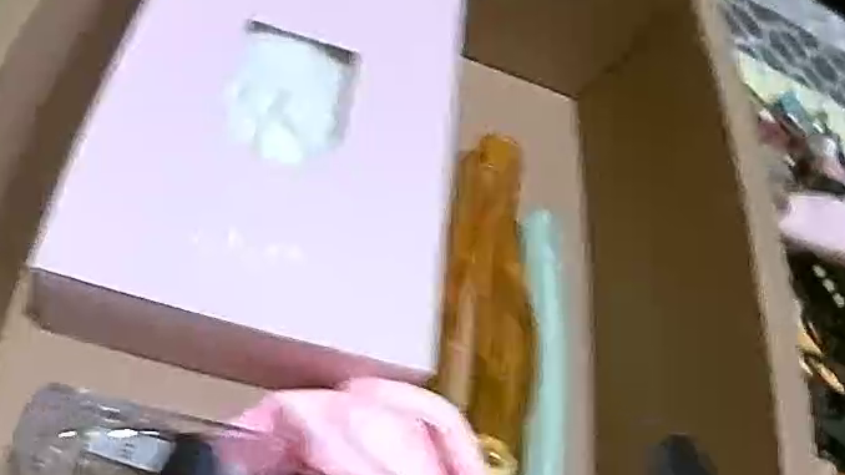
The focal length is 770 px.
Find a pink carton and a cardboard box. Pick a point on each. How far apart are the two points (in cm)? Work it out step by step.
Pink carton: at (186, 247), depth ≈ 20.3 cm
Cardboard box: at (615, 168), depth ≈ 31.5 cm
Offset across the image ≈ 14.7 cm
Depth offset = 31.5 - 20.3 = 11.2 cm
Total distance = √(offset across the image² + depth offset²) = √(14.7² + 11.2²) = 18.5 cm
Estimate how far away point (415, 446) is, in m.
0.201
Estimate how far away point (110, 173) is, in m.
0.203
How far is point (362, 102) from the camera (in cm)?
25.5
